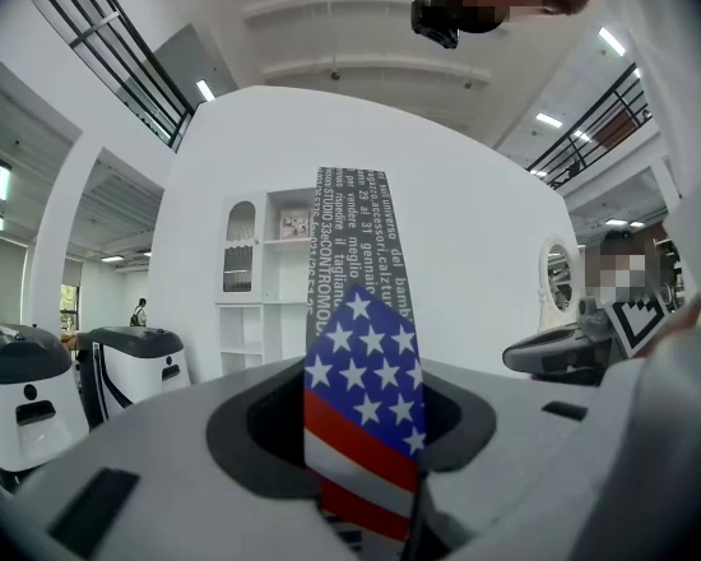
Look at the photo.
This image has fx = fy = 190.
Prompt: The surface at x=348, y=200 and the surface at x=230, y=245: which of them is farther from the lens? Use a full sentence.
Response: As for the surface at x=348, y=200 and the surface at x=230, y=245, the farther away is the surface at x=230, y=245.

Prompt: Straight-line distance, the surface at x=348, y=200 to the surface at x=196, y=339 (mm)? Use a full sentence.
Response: The real-world distance between the surface at x=348, y=200 and the surface at x=196, y=339 is approximately 1553 millimeters.

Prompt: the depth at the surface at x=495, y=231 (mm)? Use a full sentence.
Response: By my estimate, the surface at x=495, y=231 is 1204 millimeters from the camera.

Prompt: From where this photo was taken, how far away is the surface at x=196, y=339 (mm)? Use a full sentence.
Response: The distance between the lens and the surface at x=196, y=339 is 1118 millimeters.

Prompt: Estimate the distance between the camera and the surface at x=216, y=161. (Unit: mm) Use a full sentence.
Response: The surface at x=216, y=161 appears at a camera distance of 1299 millimeters.

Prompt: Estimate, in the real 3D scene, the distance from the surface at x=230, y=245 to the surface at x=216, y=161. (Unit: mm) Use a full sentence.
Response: The 3D distance between the surface at x=230, y=245 and the surface at x=216, y=161 comes to 1064 millimeters.

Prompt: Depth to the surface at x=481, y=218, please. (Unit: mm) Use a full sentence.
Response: In this image, the depth of the surface at x=481, y=218 is roughly 1216 millimeters.

